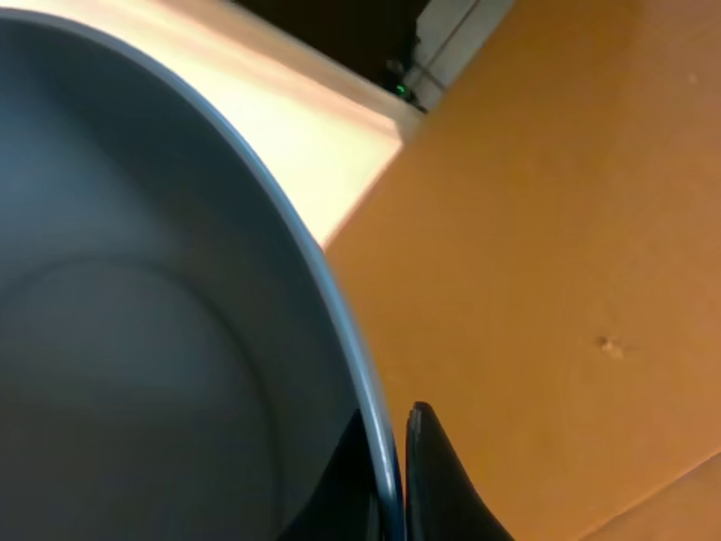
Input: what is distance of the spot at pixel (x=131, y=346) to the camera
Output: 14.8 cm
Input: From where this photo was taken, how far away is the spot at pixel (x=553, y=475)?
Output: 43.7 cm
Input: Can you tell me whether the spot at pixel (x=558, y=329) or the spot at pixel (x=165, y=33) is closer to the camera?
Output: The spot at pixel (x=165, y=33)
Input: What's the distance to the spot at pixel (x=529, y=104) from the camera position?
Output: 44.7 cm
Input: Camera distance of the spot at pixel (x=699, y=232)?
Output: 37.1 cm
